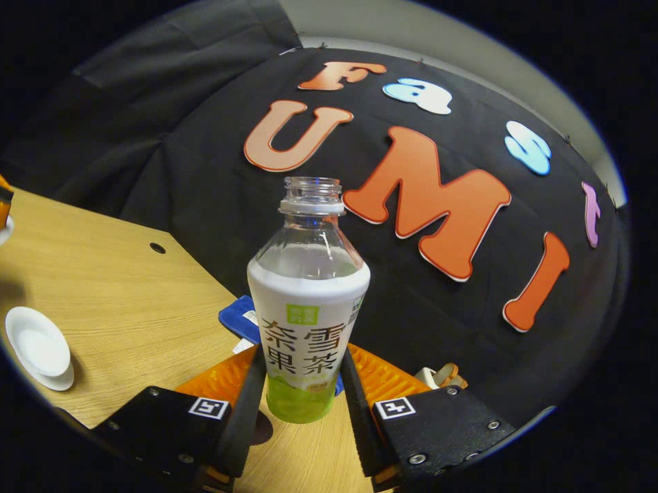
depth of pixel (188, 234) In this image, the depth of pixel (188, 234) is roughly 22.1 inches.
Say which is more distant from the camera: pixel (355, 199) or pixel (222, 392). Seen from the camera, of pixel (355, 199) and pixel (222, 392) the further one is pixel (355, 199).
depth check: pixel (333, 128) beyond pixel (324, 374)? yes
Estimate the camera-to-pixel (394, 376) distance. Relative to the camera, pixel (394, 376) sits at a depth of 3.7 inches.
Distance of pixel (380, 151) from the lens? Relative to the camera, pixel (380, 151) sits at a depth of 18.8 inches.
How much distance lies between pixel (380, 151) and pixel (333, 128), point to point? Measured in 3D, the distance from pixel (380, 151) to pixel (333, 128) is 6.1 inches.
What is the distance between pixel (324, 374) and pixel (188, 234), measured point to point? Going straight from pixel (324, 374) to pixel (188, 234) covers 24.9 inches.
